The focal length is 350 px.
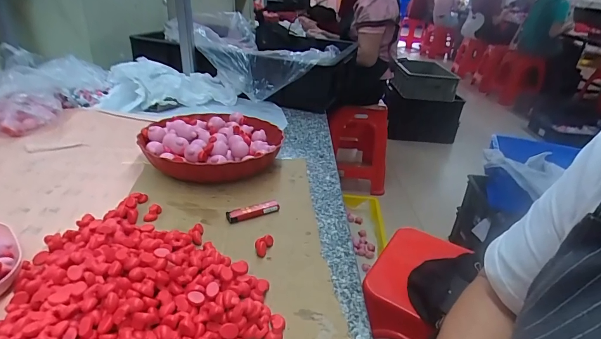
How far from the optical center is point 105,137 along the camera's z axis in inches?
27.19

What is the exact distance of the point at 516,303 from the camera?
29.6cm

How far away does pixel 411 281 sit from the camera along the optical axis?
73.8 cm

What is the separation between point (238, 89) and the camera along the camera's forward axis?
91.3 centimetres

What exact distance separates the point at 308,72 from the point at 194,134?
397 millimetres

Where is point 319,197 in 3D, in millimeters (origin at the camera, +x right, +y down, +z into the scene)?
(30, 46, 573)

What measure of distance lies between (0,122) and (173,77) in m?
0.358

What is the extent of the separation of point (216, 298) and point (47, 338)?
135mm

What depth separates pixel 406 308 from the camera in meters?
0.697

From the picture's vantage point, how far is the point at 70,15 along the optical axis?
935 mm

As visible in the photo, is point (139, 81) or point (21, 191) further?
point (139, 81)

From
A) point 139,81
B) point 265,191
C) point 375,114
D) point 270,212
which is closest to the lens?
point 270,212

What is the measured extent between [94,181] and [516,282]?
22.93 inches

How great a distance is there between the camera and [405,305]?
0.699m

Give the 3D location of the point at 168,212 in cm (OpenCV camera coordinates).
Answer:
(-18.5, 6.1, 49.4)

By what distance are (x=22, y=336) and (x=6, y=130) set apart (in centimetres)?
54.5

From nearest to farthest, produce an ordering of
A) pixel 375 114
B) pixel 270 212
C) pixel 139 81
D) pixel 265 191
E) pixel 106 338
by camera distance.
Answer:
1. pixel 106 338
2. pixel 270 212
3. pixel 265 191
4. pixel 139 81
5. pixel 375 114

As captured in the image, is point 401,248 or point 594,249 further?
point 401,248

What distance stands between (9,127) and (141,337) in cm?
60.6

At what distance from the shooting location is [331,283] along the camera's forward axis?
1.340 feet

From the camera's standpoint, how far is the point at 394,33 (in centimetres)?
188.0

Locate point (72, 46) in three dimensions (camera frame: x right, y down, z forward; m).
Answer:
(-0.650, -0.352, 1.008)
